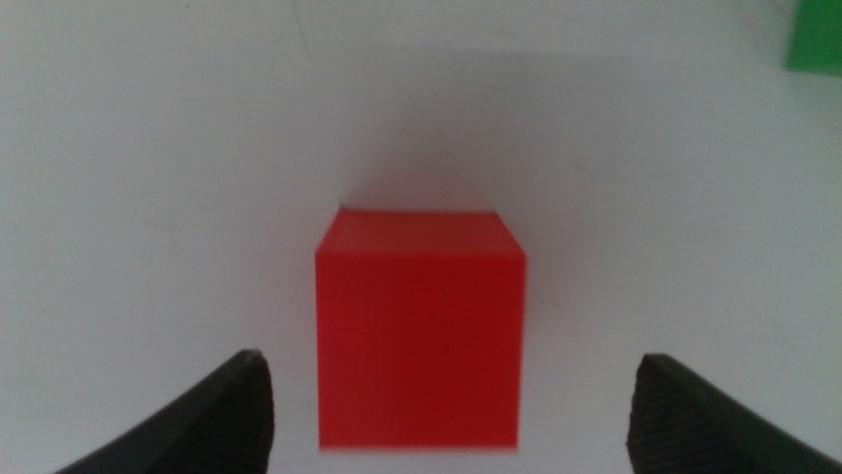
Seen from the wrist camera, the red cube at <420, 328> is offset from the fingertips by 7 millimeters left.
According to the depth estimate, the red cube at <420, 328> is 146 millimeters from the camera.
